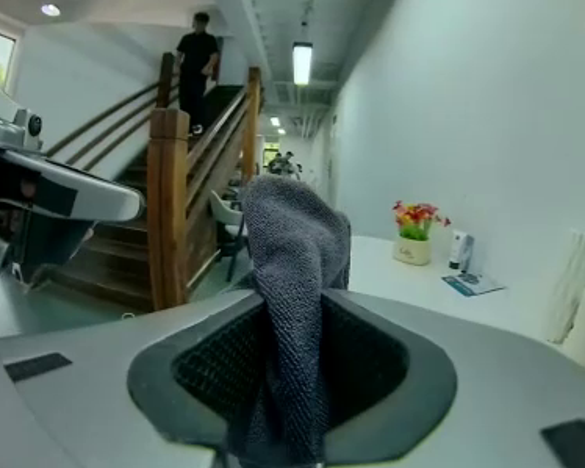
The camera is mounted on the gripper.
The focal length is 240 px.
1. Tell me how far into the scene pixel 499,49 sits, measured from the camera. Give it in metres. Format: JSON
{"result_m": 0.41}
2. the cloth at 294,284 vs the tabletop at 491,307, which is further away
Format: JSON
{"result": "tabletop"}
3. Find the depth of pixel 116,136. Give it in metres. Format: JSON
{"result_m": 2.24}
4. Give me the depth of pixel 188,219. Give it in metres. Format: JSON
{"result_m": 1.52}
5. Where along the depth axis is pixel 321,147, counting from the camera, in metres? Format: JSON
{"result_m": 3.85}
